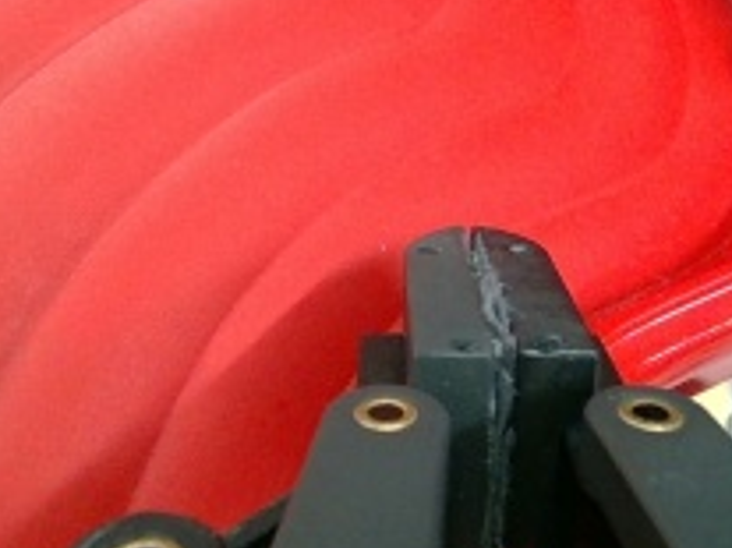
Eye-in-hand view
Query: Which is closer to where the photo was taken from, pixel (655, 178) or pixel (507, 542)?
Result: pixel (507, 542)
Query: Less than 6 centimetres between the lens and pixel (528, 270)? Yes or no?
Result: no
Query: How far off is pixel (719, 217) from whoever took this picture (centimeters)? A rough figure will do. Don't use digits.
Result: fifteen centimetres
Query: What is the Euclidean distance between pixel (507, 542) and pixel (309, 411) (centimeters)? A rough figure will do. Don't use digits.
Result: five centimetres
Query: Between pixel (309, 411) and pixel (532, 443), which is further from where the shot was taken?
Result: pixel (309, 411)
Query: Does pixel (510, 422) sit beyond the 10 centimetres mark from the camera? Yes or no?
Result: no
